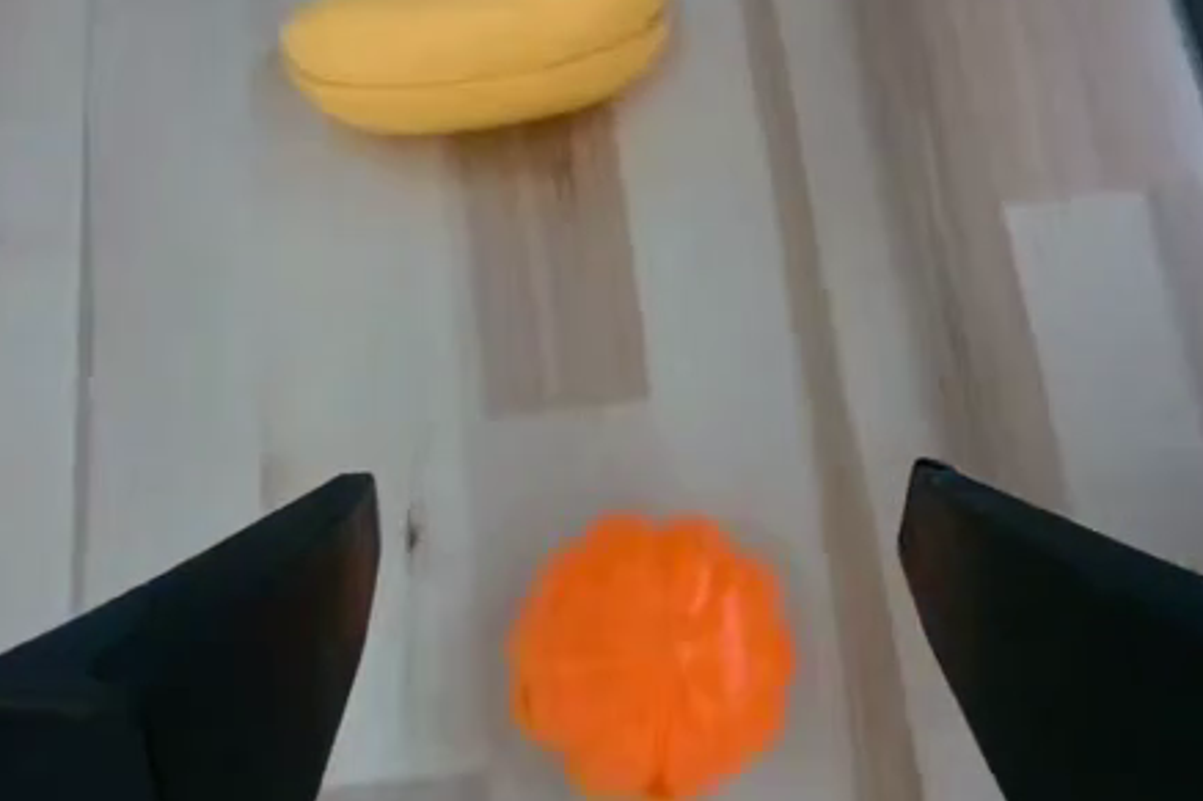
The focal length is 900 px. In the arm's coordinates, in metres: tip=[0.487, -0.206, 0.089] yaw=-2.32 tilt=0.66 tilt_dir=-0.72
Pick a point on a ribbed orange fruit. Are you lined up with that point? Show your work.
Ribbed orange fruit: pixel (648, 637)
Where the gripper would land if lowered straight down: (615, 552)
Error right in the image ≈ 0.006 m
Error up in the image ≈ -0.015 m
Image right, in the arm's axes = (cos(yaw), sin(yaw)) = (cos(-2.32), sin(-2.32)) = (-0.681, -0.732)
Image up, in the arm's axes = (-sin(yaw), cos(yaw)) = (0.732, -0.681)
Move = error right * image right + error up * image up = 0.006 * (-0.681, -0.732) + (-0.015) * (0.732, -0.681) = (-0.015, 0.006) m
New position = tip + move = (0.487, -0.206) + (-0.015, 0.006) = (0.472, -0.200) m
Distance to move = sqrt((-0.015)^2 + 0.006^2) = 0.016 m
Lined up (within 0.02 m)? 0.016 < 0.02, so yes
